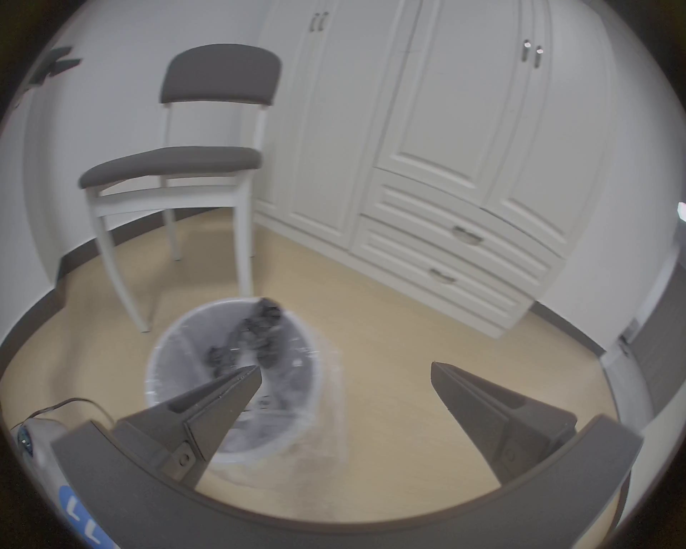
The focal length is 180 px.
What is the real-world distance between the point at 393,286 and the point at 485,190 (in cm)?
51.8

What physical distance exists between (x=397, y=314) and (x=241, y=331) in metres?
0.572

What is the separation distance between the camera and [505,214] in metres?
0.475

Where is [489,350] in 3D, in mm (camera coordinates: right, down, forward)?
(612, 316, 623)

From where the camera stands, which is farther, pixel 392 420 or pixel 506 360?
pixel 506 360

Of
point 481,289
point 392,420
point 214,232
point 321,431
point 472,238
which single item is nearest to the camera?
point 321,431

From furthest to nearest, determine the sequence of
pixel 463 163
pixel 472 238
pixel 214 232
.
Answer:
pixel 214 232 > pixel 472 238 > pixel 463 163

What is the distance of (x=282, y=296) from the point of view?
24.78 inches

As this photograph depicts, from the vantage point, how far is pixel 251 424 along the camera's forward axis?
0.191m

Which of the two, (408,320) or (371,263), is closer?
(408,320)

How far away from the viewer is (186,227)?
2.712 feet

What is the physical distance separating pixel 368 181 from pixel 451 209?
30.9cm

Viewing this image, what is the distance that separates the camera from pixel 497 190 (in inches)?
18.03

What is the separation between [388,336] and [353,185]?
56.7 cm

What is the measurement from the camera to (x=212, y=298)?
0.534 m

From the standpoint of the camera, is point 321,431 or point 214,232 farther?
point 214,232

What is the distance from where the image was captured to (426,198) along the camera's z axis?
22.49 inches

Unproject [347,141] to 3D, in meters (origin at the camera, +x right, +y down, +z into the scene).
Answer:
(0.015, -0.498, 0.602)

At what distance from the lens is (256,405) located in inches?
8.87

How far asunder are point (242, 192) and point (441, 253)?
2.127 ft

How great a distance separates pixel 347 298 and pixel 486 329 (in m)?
0.638

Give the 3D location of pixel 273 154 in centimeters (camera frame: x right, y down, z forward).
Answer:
(-33.7, -57.7, 75.8)

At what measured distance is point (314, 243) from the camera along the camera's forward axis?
35.53 inches
